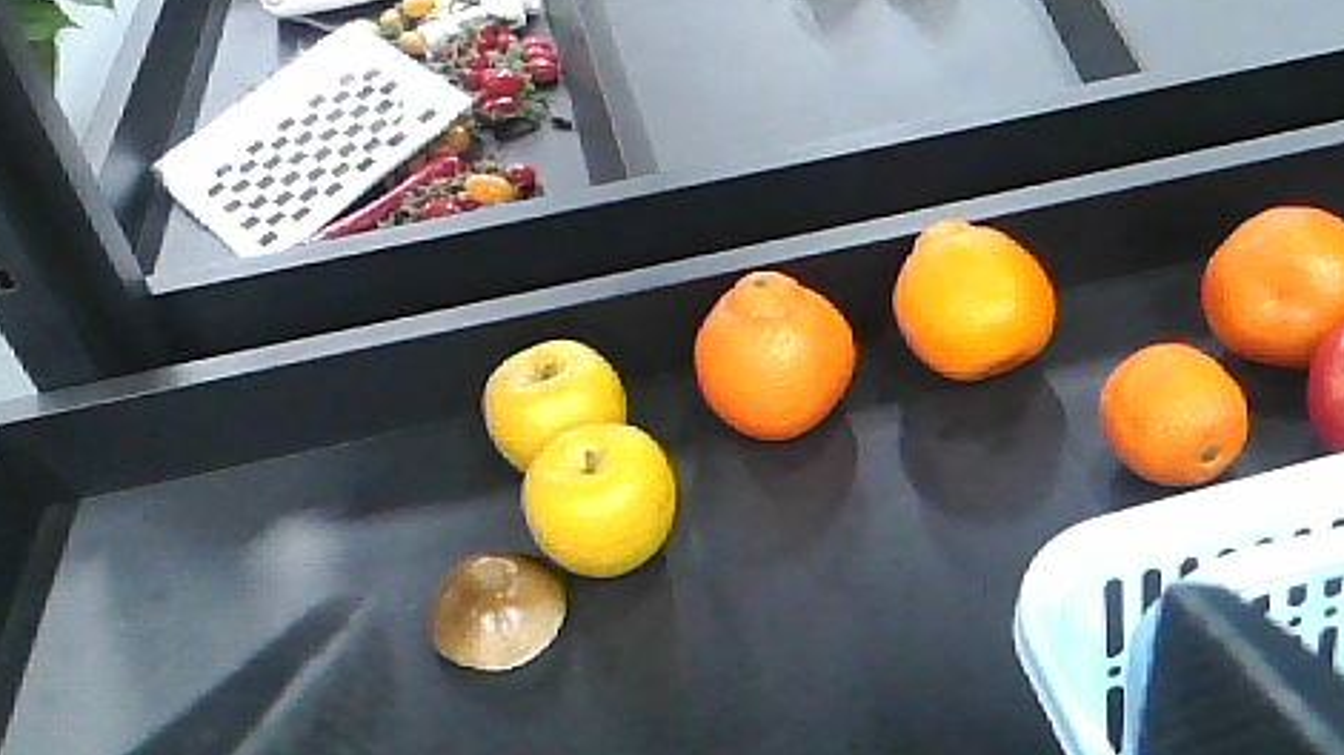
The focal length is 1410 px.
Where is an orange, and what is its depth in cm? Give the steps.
Location: (770, 350)
Opposite edges: (710, 310), (836, 405)
Size in the image = √((836 − 710)² + (405 − 310)²) = 158 px
Actual size ≈ 8.9 cm
Depth = focal length × actual size ÷ size in the image = 1410 × 8.9 ÷ 158 = 79.4 cm
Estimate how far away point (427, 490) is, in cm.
83.1
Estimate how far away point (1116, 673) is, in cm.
59.4
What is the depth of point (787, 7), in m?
1.250
